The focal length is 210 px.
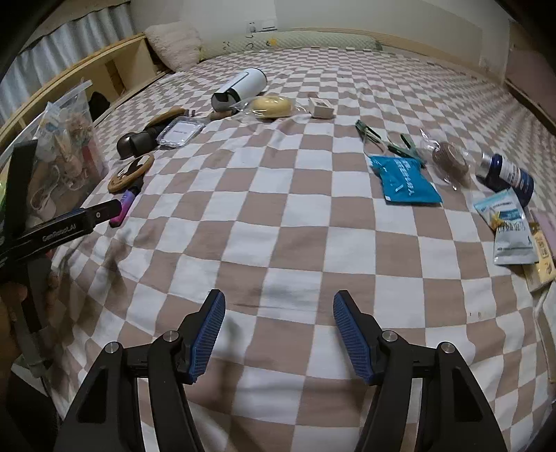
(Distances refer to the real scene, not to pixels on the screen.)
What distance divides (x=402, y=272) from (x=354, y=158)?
0.140 m

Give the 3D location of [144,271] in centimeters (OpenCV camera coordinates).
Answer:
(-12.8, 3.0, 17.2)

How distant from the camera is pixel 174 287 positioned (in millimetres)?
159

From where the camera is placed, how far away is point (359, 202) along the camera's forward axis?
18.2 centimetres

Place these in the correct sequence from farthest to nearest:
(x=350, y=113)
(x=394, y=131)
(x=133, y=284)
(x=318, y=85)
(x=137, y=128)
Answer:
(x=137, y=128) → (x=318, y=85) → (x=350, y=113) → (x=394, y=131) → (x=133, y=284)

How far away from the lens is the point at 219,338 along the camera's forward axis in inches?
5.22

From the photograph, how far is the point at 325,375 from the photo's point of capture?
0.364 ft

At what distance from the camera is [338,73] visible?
42.5cm

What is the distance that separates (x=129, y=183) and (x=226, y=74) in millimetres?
554

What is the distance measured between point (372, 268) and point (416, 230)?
0.195ft

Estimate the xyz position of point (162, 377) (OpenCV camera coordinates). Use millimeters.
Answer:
(-34, 40, 46)

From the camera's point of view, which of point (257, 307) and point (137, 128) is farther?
point (137, 128)

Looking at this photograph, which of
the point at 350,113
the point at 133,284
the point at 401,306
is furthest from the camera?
the point at 350,113

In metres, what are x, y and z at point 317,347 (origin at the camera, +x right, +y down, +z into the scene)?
(0.024, 0.069, 0.123)

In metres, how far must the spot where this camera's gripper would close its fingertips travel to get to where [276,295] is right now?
0.018

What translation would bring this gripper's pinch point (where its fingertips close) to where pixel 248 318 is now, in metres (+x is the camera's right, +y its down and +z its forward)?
(-0.023, 0.018, 0.010)

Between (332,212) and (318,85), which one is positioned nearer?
(332,212)

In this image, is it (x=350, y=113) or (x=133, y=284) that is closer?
(x=133, y=284)

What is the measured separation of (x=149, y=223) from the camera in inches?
8.16

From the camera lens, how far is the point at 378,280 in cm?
14.1

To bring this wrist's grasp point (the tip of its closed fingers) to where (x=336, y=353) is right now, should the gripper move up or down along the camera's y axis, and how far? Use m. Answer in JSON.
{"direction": "down", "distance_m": 0.036}

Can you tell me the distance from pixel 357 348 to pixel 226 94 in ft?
1.306

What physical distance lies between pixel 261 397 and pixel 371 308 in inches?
3.66

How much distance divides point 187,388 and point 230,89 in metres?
0.417

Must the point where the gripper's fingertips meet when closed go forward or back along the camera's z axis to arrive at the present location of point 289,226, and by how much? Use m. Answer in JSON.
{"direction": "forward", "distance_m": 0.049}

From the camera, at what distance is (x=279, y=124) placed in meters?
0.271

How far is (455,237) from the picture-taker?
5.80 inches
